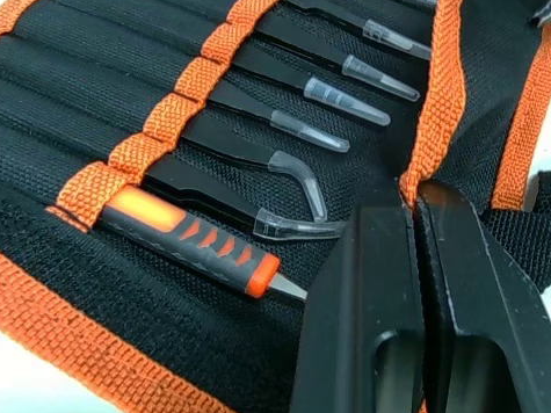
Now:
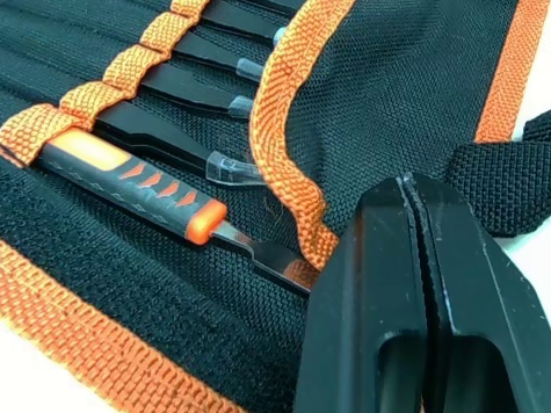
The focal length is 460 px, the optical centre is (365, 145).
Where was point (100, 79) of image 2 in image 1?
[140, 130]
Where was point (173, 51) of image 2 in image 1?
[208, 100]
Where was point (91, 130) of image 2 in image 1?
[139, 185]
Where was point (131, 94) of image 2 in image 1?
[172, 146]
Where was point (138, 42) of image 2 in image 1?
[173, 90]
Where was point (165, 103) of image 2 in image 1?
[204, 155]
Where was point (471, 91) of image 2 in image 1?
[490, 143]
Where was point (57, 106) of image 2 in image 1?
[106, 161]
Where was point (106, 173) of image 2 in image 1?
[166, 234]
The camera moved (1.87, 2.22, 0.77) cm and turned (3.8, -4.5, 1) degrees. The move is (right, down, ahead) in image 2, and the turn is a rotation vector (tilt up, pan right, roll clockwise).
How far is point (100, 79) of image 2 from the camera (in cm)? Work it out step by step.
Match in image 1: (140, 130)
Lens distortion: small
With the camera's turn undone = (140, 130) rotated by (-3.8, 4.5, -1) degrees = (183, 164)
Parallax in y = 164 - 79 = 85 px
Pixels from centre = 164 - 145 = 19 px
Depth = (focal length * move down - pixels from centre * move ahead) / parallax = (460 * 2.22 - 19 * 0.77) / 85 = (1021.2 - 14.63) / 85 = 1006.57 / 85 = 11.8 cm
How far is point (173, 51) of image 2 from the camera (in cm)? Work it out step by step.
Match in image 1: (208, 100)
Lens distortion: small
With the camera's turn undone = (208, 100) rotated by (-3.8, 4.5, -1) degrees = (247, 134)
Parallax in y = 134 - 51 = 83 px
Pixels from centre = 134 - 145 = -11 px
Depth = (focal length * move down - pixels from centre * move ahead) / parallax = (460 * 2.22 - (-11) * 0.77) / 83 = (1021.2 - (-8.47)) / 83 = 1029.67 / 83 = 12.4 cm
